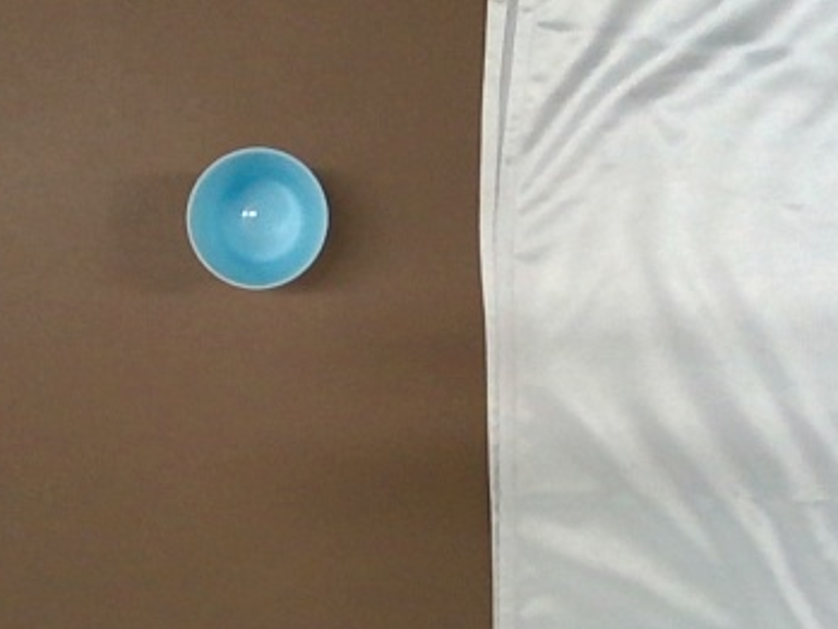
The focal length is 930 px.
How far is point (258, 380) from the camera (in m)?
0.603
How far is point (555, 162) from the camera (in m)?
0.583
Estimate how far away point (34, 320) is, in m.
0.601
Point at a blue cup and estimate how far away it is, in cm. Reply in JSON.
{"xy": [255, 207], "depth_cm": 58.8}
